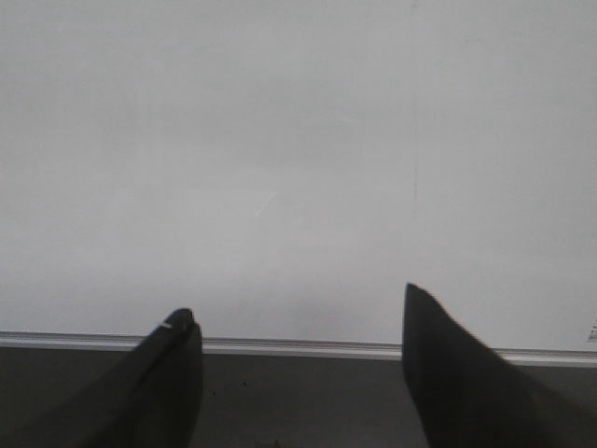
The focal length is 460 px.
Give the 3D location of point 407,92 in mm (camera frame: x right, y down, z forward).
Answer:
(66, -71, 272)

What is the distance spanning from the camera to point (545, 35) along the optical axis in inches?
9.96

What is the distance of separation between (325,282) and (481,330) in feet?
0.443

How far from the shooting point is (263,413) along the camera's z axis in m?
1.008

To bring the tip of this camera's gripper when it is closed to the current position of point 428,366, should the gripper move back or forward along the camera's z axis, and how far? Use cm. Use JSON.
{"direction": "back", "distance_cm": 1.8}

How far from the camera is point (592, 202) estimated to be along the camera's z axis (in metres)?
0.305

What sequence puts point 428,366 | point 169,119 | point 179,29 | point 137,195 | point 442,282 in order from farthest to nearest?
point 442,282, point 137,195, point 169,119, point 179,29, point 428,366

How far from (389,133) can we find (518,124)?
0.076 metres

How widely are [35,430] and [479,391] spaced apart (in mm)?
67

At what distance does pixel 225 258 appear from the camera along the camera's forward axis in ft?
1.135

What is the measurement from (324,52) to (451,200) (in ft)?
0.424

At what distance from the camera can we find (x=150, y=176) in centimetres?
31.1

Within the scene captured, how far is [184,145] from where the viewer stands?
297 mm

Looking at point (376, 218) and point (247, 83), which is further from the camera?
point (376, 218)

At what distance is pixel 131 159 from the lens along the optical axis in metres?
0.304

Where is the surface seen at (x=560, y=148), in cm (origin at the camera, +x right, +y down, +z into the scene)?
(16.4, -4.0, 28.7)

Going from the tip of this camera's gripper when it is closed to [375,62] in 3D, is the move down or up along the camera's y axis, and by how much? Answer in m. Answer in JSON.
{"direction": "up", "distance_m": 0.118}

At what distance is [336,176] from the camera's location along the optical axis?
30.4cm

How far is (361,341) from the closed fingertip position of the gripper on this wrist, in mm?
286

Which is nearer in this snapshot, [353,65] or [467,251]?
[353,65]

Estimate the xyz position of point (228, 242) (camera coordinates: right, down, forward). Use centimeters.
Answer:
(-5.0, 2.1, 33.8)

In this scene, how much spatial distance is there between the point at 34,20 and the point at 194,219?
0.152 metres

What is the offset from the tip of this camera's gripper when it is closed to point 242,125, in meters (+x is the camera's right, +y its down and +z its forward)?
(-0.037, -0.087, 0.171)

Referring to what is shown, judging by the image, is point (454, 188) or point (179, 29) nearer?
point (179, 29)

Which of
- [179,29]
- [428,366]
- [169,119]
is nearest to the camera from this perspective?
[428,366]

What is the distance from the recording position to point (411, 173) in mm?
300

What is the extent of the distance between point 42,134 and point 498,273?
32.9cm
